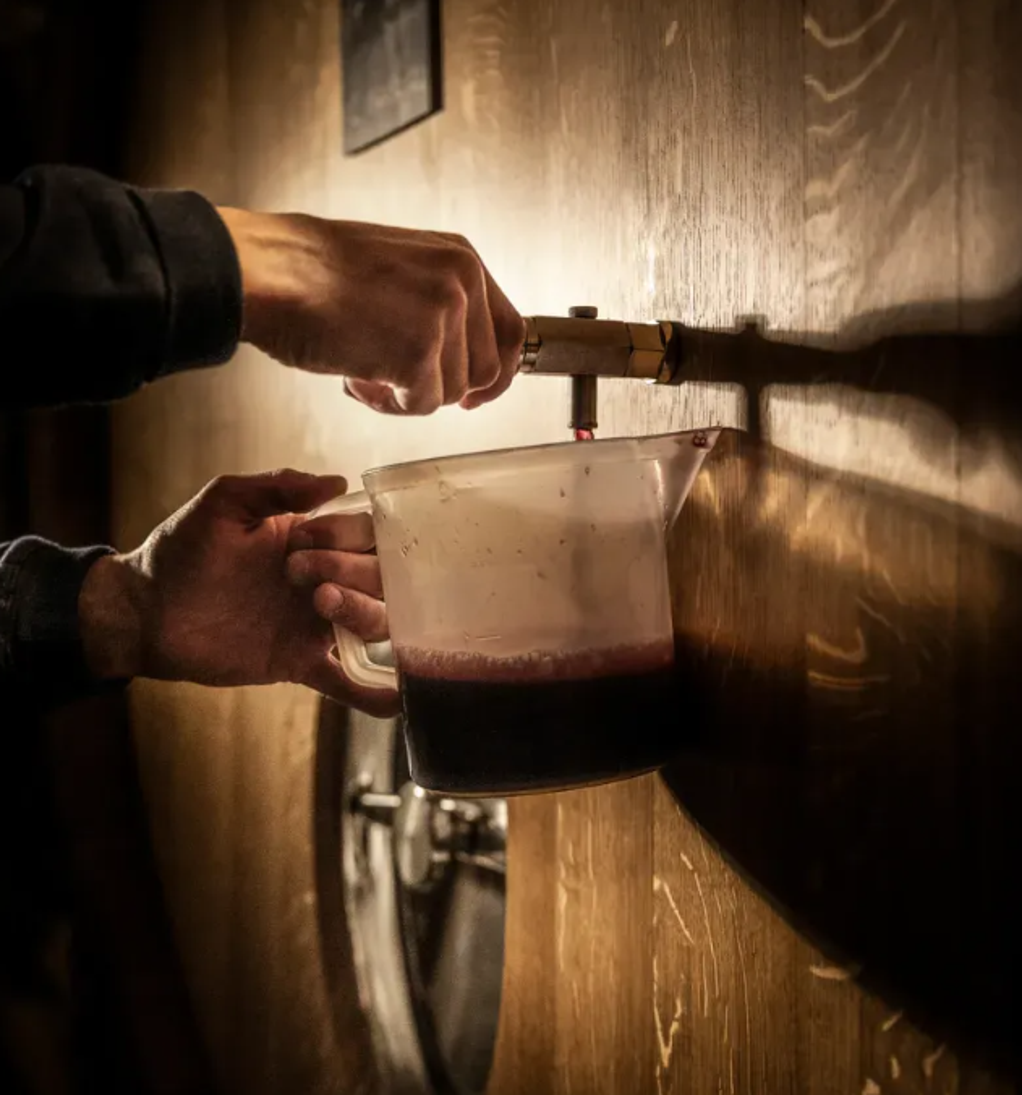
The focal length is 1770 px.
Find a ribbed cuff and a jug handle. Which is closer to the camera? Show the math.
Ribbed cuff: pixel (195, 279), depth ~ 84.2 cm
Jug handle: pixel (342, 635), depth ~ 97.8 cm
Compare the depths: 84.2 < 97.8
Closer to the camera: ribbed cuff
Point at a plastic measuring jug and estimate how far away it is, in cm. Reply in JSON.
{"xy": [528, 611], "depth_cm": 83.2}
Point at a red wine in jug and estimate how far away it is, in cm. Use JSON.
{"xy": [538, 718], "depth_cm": 83.2}
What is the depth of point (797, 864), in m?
0.903
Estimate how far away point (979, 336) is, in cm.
80.8
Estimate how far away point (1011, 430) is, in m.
0.795
